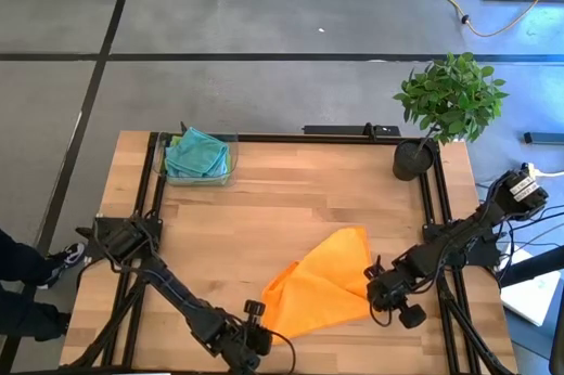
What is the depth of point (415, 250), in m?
0.78
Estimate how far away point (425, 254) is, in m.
0.77
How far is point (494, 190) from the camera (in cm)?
69.6
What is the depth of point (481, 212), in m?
0.69
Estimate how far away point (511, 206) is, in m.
0.71
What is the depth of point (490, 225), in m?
0.68
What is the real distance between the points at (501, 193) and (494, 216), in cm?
7.4
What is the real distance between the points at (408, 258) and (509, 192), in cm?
24.6
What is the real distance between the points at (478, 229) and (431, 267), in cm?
13.1
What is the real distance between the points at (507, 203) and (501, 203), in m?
0.01
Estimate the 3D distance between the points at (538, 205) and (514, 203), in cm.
4.0
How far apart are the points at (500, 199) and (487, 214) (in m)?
0.08
